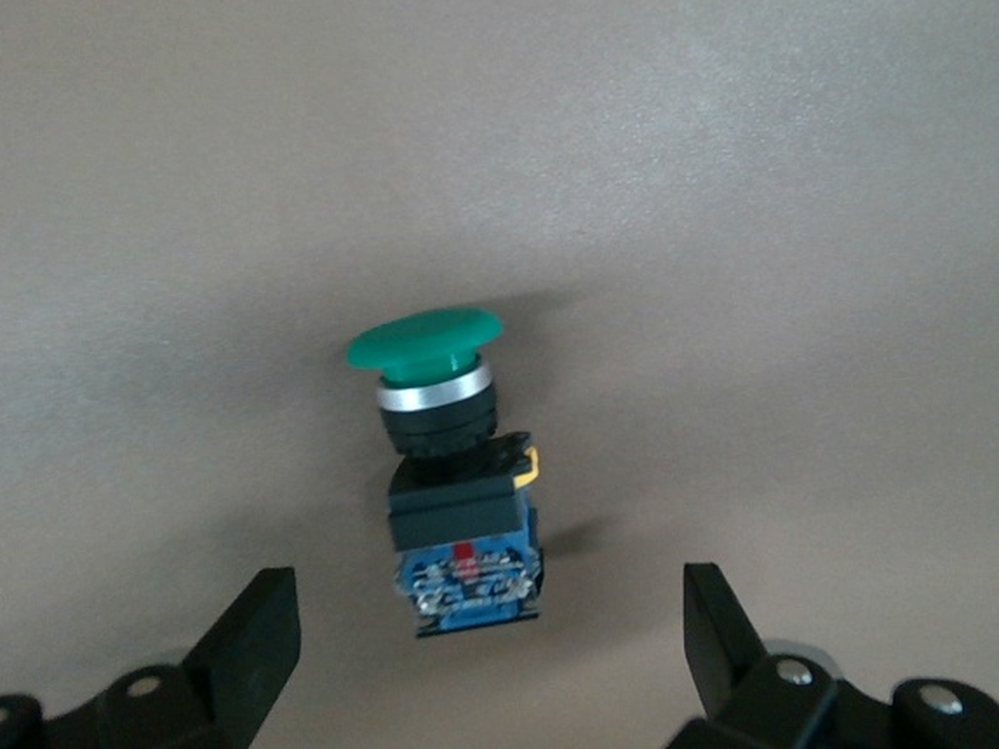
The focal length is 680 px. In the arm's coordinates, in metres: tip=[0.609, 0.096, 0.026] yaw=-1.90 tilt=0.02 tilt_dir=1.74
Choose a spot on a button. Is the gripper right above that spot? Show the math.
Button: pixel (441, 436)
Going straight down, the gripper lands at: (492, 565)
Error right in the picture ≈ -0.013 m
Error up in the picture ≈ 0.034 m
Picture right, in the arm's axes = (cos(yaw), sin(yaw)) = (cos(-1.90), sin(-1.90)) = (-0.323, -0.946)
Picture up, in the arm's axes = (-sin(yaw), cos(yaw)) = (0.946, -0.323)
Move = error right * picture right + error up * picture up = -0.013 * (-0.323, -0.946) + 0.034 * (0.946, -0.323) = (0.036, 0.001) m
Goal = tip + move = (0.609, 0.096) + (0.036, 0.001) = (0.645, 0.097) m
Distance to move = sqrt(0.036^2 + 0.001^2) = 0.036 m
Lined up (within 0.02 m)? 0.036 >= 0.02, so no
